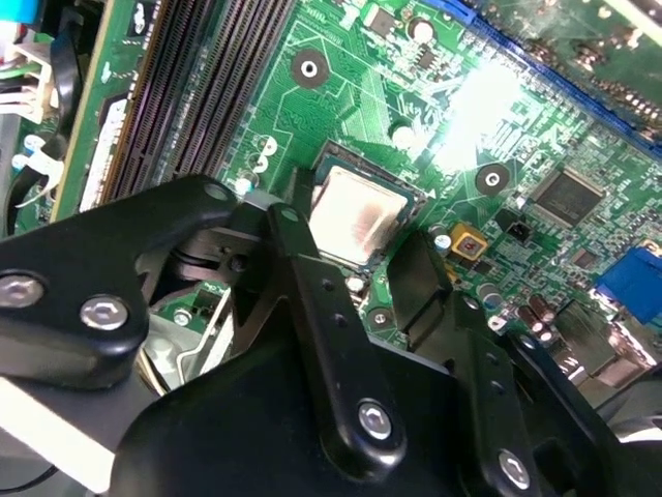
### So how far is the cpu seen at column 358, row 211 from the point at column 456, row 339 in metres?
0.061 meters.

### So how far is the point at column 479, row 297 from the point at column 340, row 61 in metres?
0.108 meters.

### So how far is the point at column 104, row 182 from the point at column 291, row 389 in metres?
0.108 meters.

